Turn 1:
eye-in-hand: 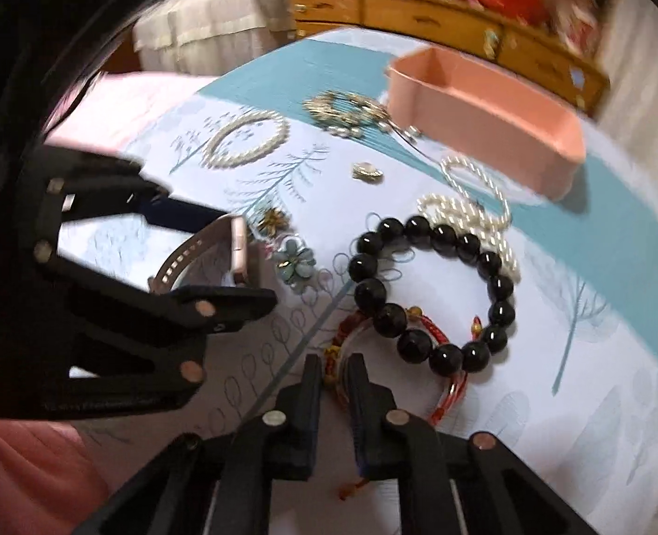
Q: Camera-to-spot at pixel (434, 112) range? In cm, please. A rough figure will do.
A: 19 cm
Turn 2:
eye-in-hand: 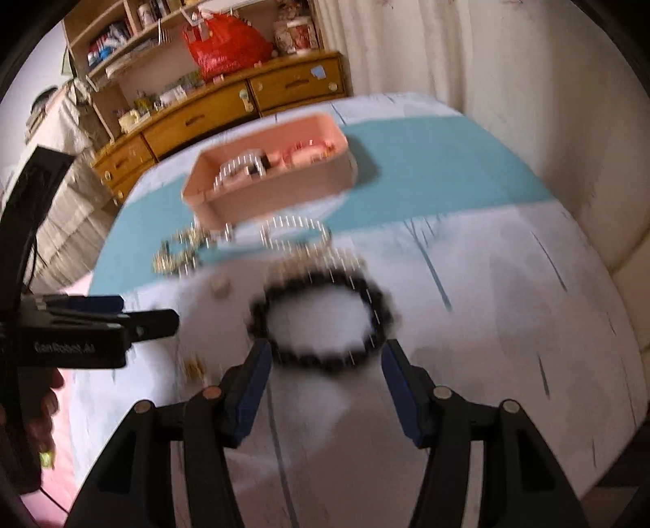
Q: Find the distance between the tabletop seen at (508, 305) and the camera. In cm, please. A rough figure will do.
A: 15 cm
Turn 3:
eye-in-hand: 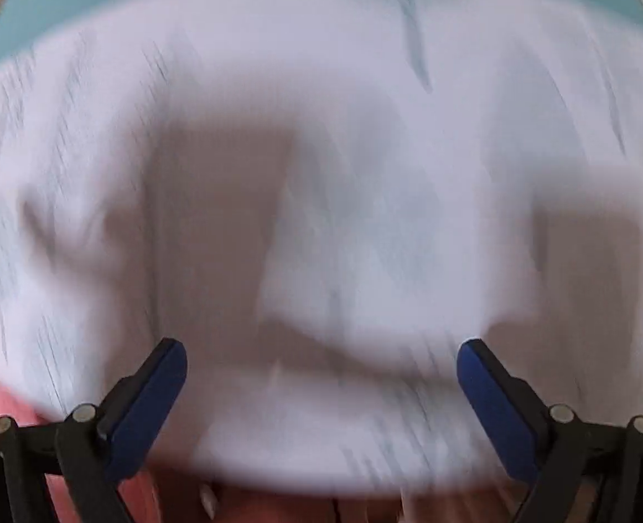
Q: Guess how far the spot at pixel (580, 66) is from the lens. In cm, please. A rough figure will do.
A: 12 cm
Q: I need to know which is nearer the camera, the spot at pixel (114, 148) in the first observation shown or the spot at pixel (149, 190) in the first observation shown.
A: the spot at pixel (149, 190) in the first observation shown
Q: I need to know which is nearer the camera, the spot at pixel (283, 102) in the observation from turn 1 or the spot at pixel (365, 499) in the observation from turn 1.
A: the spot at pixel (365, 499) in the observation from turn 1
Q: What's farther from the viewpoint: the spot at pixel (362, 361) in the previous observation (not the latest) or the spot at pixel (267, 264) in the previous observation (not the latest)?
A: the spot at pixel (267, 264) in the previous observation (not the latest)
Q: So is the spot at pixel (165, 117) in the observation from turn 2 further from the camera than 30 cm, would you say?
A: yes
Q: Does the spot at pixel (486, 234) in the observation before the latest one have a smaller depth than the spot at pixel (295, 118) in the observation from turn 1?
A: yes
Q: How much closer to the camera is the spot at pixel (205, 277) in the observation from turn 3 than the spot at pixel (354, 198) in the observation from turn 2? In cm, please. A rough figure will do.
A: 8 cm
